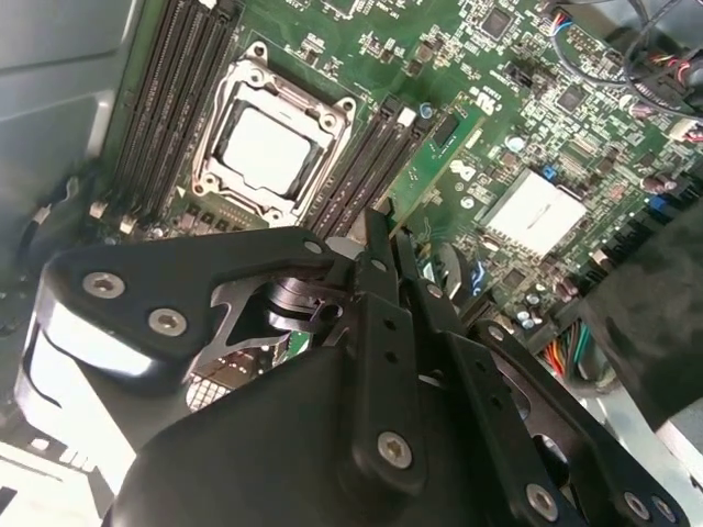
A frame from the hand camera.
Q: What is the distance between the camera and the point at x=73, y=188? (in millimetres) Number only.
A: 265
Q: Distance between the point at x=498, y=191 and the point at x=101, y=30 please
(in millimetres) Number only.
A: 230
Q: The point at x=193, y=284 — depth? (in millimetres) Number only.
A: 85
